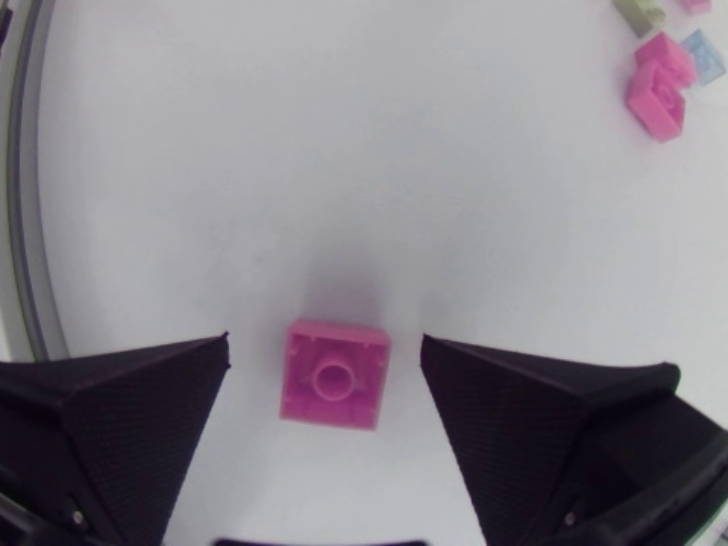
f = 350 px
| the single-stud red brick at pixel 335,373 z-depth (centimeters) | 10 |
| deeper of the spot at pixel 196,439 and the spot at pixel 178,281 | spot at pixel 178,281 |
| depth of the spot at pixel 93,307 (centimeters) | 12 |
